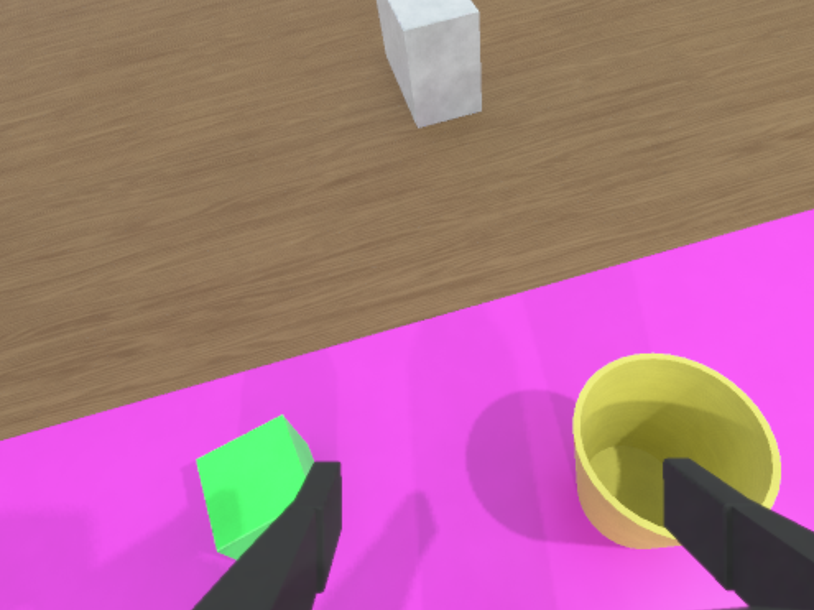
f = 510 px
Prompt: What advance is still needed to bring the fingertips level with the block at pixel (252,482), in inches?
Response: 5 inches.

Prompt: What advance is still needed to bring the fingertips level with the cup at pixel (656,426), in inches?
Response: 5 inches.

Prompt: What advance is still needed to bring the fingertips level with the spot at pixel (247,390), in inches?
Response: 8 inches.

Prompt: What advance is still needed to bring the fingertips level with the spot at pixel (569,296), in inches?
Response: 9 inches.

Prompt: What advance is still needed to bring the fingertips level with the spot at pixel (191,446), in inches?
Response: 8 inches.

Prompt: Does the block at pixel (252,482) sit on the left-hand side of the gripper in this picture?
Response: Yes.

